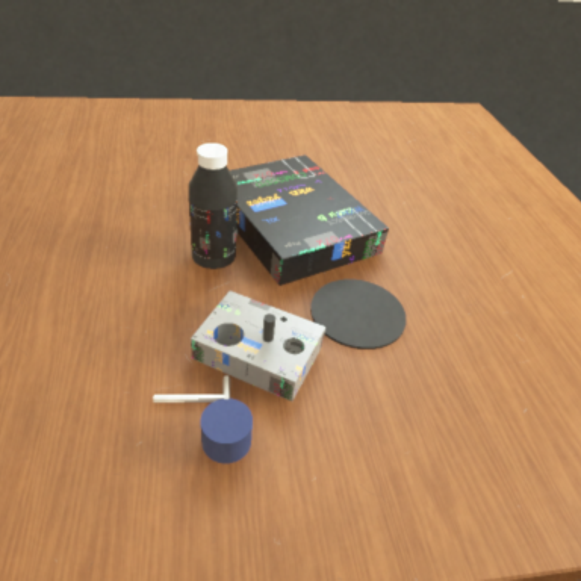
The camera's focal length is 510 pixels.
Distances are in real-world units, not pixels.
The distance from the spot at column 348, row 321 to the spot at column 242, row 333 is 4.8 inches.
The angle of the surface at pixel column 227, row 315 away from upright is 89 deg.
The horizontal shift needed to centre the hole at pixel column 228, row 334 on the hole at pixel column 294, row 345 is 2.5 inches.
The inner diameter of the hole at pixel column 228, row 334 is 1.2 inches.
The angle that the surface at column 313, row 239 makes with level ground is 1 deg.
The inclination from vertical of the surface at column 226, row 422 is 90 deg.
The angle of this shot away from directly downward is 48 deg.
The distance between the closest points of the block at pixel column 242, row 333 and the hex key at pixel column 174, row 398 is 0.2 inches.
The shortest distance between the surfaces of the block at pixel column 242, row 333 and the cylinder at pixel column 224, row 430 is 1.6 inches.
